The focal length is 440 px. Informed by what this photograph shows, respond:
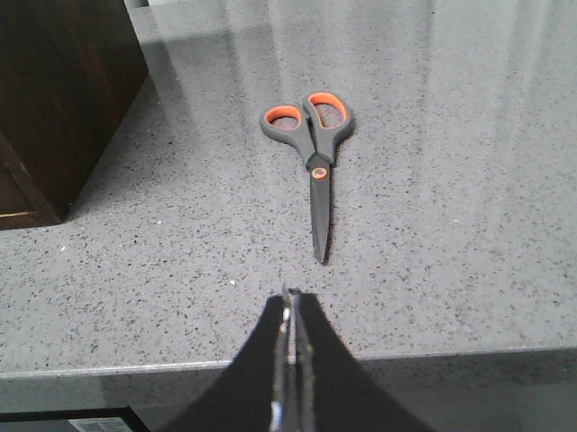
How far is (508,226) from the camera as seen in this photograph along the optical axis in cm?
27.3

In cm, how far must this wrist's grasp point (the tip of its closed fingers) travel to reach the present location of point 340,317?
12.9

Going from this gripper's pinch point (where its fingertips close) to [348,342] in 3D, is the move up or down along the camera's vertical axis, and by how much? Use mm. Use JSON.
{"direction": "down", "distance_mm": 38}

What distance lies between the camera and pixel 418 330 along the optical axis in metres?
0.228

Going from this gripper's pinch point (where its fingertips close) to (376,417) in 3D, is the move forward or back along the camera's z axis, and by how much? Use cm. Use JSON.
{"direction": "back", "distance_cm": 5.3}

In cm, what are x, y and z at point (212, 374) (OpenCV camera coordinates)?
(-4.2, 8.9, 23.5)

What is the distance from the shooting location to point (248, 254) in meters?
0.284

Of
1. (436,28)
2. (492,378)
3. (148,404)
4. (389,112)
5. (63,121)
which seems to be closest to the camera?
(492,378)

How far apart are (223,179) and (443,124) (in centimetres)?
18.5

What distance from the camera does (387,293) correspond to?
24.8cm

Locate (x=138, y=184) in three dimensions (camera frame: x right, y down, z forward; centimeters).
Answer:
(-12.4, -1.8, 35.8)

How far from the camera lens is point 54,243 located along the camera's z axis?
317 mm

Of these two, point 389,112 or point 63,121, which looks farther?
point 389,112

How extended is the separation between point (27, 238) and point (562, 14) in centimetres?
56.8

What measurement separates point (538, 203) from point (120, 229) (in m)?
0.283

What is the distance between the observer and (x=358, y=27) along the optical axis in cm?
54.3

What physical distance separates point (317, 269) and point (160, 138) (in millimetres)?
222

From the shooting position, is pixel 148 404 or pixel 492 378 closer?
pixel 492 378

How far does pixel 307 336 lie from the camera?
9.0cm

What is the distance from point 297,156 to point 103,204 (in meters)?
0.157

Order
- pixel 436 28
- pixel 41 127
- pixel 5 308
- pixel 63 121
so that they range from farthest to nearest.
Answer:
pixel 436 28
pixel 63 121
pixel 41 127
pixel 5 308

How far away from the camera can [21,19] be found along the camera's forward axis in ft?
0.989

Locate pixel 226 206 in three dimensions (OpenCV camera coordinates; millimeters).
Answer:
(-48, 0, 324)

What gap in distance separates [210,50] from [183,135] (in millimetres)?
194

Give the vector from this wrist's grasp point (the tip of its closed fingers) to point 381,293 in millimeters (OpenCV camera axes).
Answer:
(50, 17, 131)

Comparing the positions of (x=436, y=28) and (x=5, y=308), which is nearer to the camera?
(x=5, y=308)

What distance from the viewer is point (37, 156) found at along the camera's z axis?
0.308 meters
